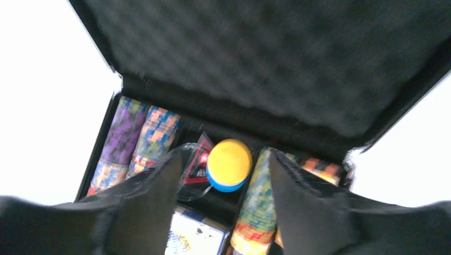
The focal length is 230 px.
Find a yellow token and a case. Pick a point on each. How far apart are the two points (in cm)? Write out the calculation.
Yellow token: at (229, 163), depth ≈ 25.5 cm
Case: at (293, 76), depth ≈ 20.0 cm
Gap in the image plane ≈ 10.1 cm
Depth gap = 25.5 - 20.0 = 5.5 cm
Straight-line distance = sqrt(gap in the image plane^2 + depth gap^2) = sqrt(10.1^2 + 5.5^2) = 11.5 cm
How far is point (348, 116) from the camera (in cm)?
20.7
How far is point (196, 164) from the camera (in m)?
0.276
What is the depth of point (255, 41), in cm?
19.2
